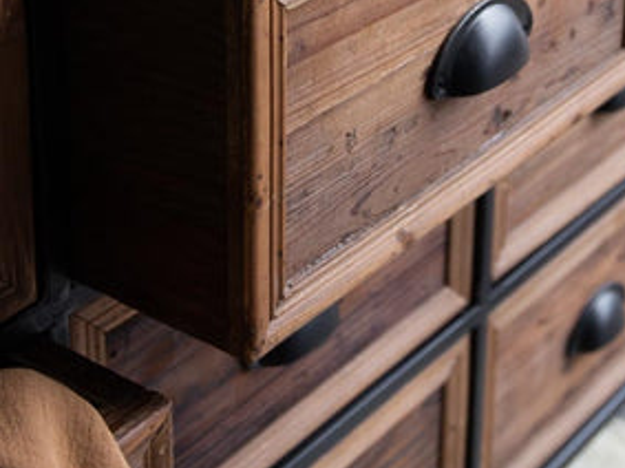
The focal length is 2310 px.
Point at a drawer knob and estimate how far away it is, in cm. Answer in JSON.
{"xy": [482, 47], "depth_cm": 122.5}
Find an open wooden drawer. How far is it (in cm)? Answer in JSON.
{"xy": [347, 34], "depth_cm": 114.1}
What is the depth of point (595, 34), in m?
1.357
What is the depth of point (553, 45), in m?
1.319
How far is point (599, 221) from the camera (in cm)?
173.2
